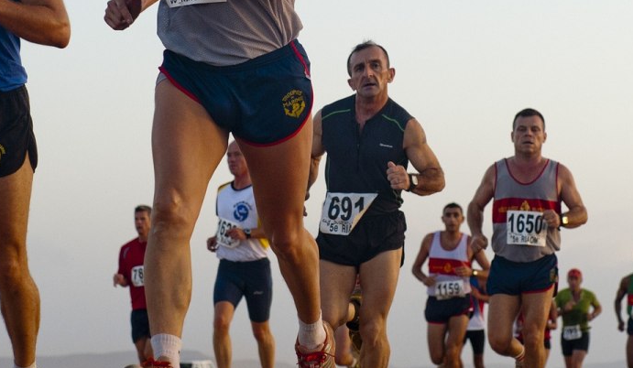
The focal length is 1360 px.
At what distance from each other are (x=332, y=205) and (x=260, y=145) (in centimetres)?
318

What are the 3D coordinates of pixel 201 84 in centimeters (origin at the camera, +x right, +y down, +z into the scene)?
(-52, -45, 621)

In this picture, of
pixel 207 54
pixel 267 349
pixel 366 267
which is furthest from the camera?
pixel 267 349

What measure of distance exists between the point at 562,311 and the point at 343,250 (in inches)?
592

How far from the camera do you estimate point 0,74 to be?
6.88 m

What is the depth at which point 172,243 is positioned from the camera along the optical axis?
6.11 m

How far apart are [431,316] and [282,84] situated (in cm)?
1222

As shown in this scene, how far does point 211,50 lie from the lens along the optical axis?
20.4 ft

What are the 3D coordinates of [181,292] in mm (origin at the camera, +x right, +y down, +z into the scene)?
(-601, 485, 6168)

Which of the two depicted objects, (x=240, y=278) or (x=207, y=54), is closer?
(x=207, y=54)

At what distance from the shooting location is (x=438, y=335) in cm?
1820

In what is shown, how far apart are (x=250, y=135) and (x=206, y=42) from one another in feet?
1.54

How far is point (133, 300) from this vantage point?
16011 millimetres

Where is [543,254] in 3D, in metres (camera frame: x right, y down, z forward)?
(1.84, 0.57, 11.02)

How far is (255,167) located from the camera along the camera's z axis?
6382 mm

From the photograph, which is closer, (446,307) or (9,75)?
(9,75)

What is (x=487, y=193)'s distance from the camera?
1205cm

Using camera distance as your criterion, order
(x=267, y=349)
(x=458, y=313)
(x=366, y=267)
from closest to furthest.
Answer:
(x=366, y=267) < (x=267, y=349) < (x=458, y=313)

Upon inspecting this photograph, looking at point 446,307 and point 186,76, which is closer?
point 186,76

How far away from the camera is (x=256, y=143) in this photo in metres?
6.28

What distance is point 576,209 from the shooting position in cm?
1133

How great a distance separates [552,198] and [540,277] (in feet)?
2.64

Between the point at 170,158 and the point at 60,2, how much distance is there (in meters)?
1.44
